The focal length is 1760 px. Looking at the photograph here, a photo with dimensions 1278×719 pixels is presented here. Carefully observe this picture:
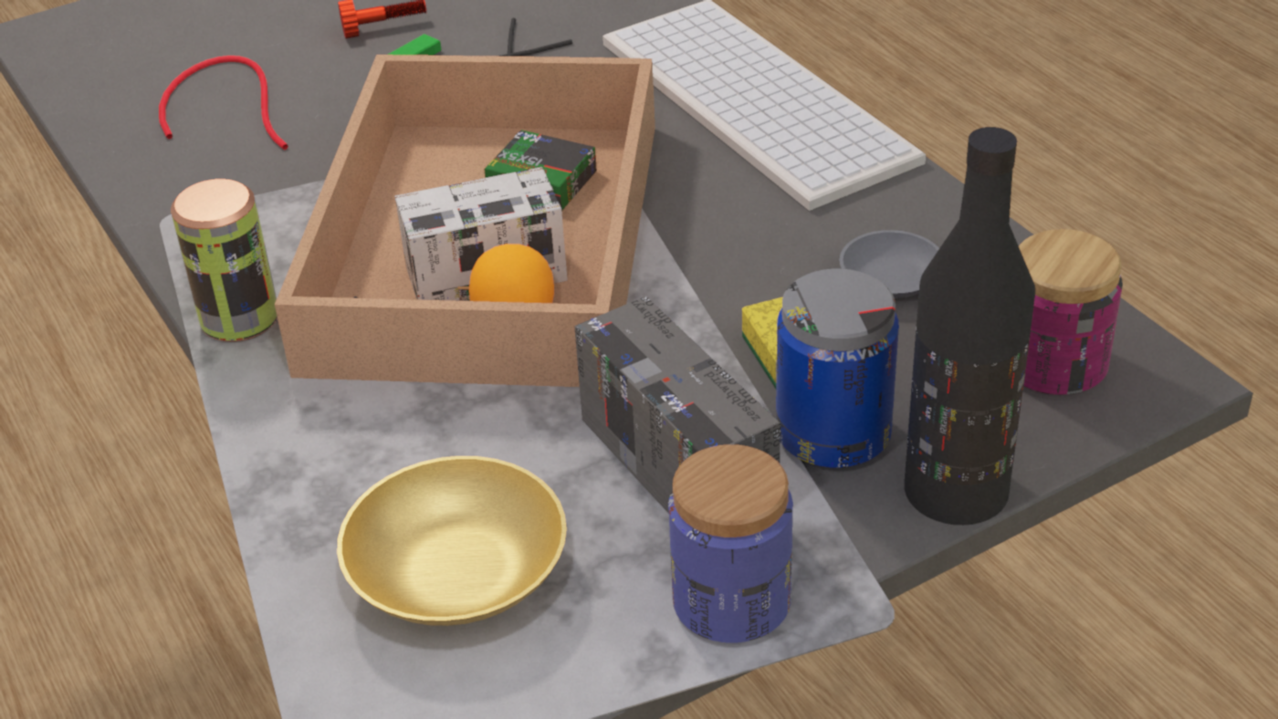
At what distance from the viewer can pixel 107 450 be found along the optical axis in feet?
8.900

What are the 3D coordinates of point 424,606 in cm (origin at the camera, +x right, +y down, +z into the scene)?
(-14.7, 17.0, 121.3)

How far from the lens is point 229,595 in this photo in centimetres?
246.9

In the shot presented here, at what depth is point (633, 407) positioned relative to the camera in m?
1.260

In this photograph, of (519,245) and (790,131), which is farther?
(790,131)

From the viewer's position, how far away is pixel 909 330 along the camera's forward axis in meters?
1.430

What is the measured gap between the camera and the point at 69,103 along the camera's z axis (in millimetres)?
1758

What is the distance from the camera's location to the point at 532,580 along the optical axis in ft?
3.973

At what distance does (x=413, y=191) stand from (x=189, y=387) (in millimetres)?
1334

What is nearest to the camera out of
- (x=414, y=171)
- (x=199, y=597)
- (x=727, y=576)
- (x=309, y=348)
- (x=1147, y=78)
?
(x=727, y=576)

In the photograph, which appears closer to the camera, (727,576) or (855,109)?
(727,576)

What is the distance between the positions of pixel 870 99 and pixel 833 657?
55.21 inches

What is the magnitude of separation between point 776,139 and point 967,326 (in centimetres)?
52.1

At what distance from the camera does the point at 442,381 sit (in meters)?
1.400

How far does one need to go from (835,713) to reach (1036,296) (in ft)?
3.538

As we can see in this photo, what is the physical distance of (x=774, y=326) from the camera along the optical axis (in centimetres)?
139.2

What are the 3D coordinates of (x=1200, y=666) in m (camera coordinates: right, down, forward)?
(0.734, 0.401, 2.302)
